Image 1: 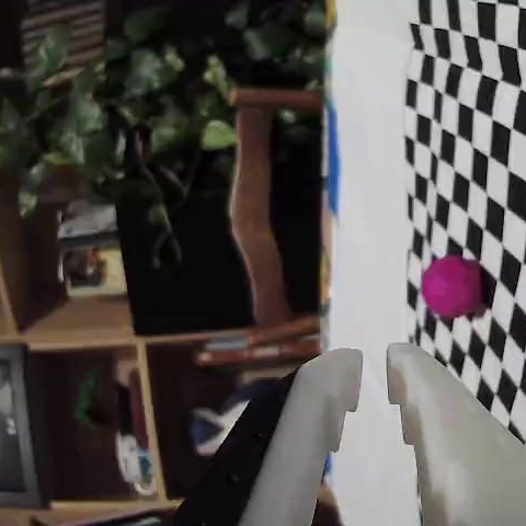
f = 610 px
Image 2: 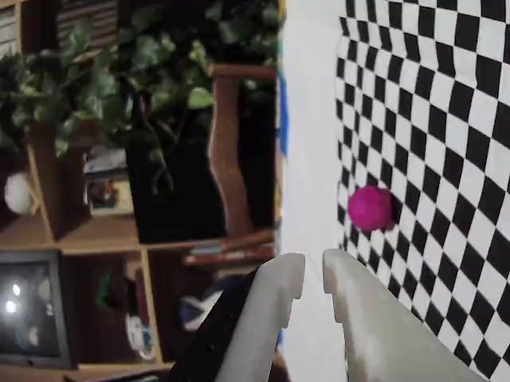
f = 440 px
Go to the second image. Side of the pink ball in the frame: right.
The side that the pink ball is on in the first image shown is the right.
